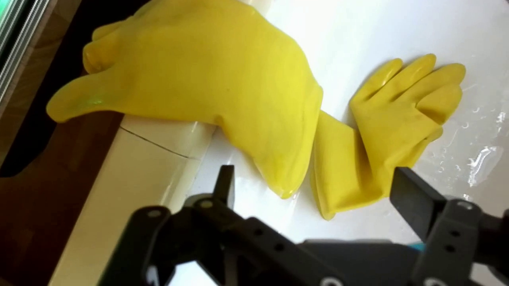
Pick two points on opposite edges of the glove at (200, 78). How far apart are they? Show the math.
Physical size ≈ 19.7 cm
Endpoints: (91, 42), (317, 118)
Size in pixels = sqrt((317 - 91)^2 + (118 - 42)^2) = 238 px
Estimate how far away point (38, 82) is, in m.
0.37
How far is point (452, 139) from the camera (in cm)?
33.9
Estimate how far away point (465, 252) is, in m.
0.08
